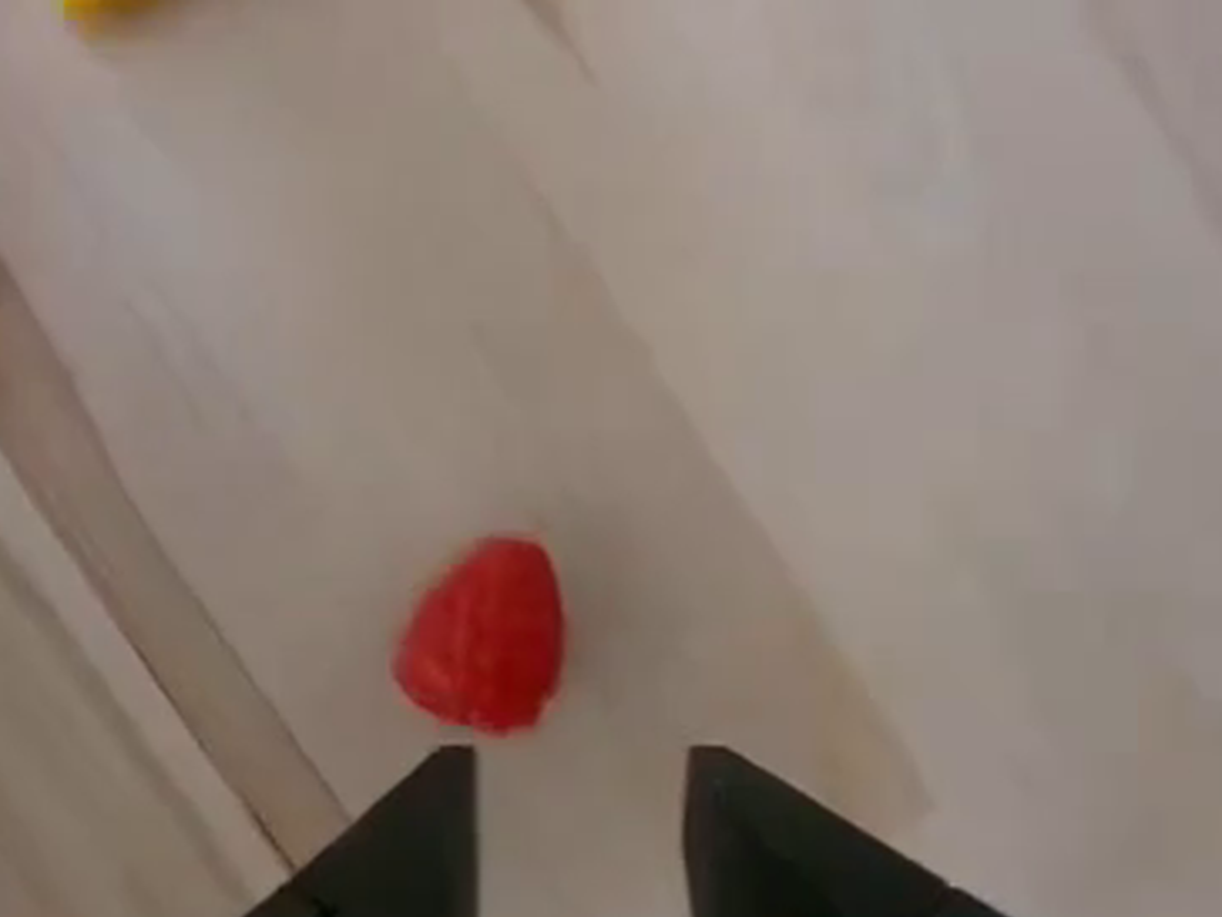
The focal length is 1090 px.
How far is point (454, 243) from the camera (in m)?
0.17
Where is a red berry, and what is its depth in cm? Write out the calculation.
Location: (485, 633)
Endpoints: (457, 724), (519, 539)
Apparent size = √((519 - 457)² + (724 - 539)²) = 195 px
Real size ≈ 2.8 cm
Depth = focal length · real size / apparent size = 1090 · 2.8 / 195 = 15.7 cm
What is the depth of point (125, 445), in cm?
16.4
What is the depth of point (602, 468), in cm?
16.7
